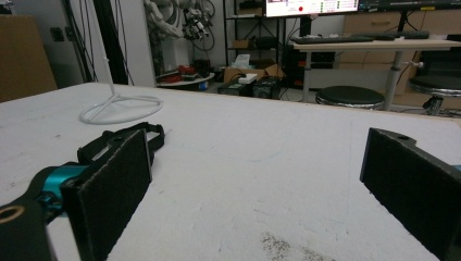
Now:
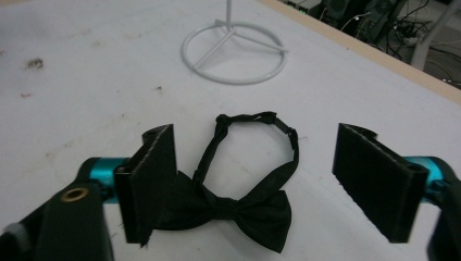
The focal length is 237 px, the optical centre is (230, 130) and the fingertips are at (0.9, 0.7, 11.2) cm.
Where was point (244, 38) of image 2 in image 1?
[129, 102]
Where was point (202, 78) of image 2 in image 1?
[96, 125]
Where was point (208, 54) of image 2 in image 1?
[100, 113]
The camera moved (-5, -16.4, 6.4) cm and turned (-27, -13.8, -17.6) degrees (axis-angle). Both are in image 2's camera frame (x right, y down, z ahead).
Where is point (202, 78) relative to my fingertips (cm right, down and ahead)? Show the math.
In image 1: (96, 125)
Lens distortion: small
Corrected for the turn = (96, 125) rotated by (27, 13.8, 17.6) degrees = (174, -26)
Disparity in y = -26 - 78 = -104 px
Pixels from centre = -26 - 130 = -156 px
Depth = (focal length × move down - pixels from centre × move ahead) / disparity = (237 × (-16.4) - (-156) × 6.4) / (-104) = (-3886.8 - (-998.4)) / (-104) = -2888.4 / (-104) = 27.8 cm
Right of the camera = (x - centre x) × depth / focal length = (202 - 230) × 27.8 / 237 = -3.3 cm
Down from the camera = (y - centre y) × depth / focal length = (78 - 130) × 27.8 / 237 = -6.1 cm
Offset = (right, down, depth) - fingertips = (-3.3, -6.1, 27.8) - (0.9, 0.7, 11.2) = (-4.2, -6.8, 16.6) cm
Would closing now pinch that exact spot? no
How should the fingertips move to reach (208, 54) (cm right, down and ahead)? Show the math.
In image 1: (100, 113)
Lens distortion: small
Corrected for the turn = (100, 113) rotated by (27, 13.8, 17.6) degrees = (180, -40)
Disparity in y = -40 - 54 = -94 px
Pixels from centre = -40 - 130 = -170 px
Depth = (focal length × move down - pixels from centre × move ahead) / disparity = (237 × (-16.4) - (-170) × 6.4) / (-94) = (-3886.8 - (-1088)) / (-94) = -2798.8 / (-94) = 29.8 cm
Right of the camera = (x - centre x) × depth / focal length = (208 - 230) × 29.8 / 237 = -2.8 cm
Down from the camera = (y - centre y) × depth / focal length = (54 - 130) × 29.8 / 237 = -9.6 cm
Offset = (right, down, depth) - fingertips = (-2.8, -9.6, 29.8) - (0.9, 0.7, 11.2) = (-3.7, -10.3, 18.6) cm
Would closing now pinch that exact spot? no
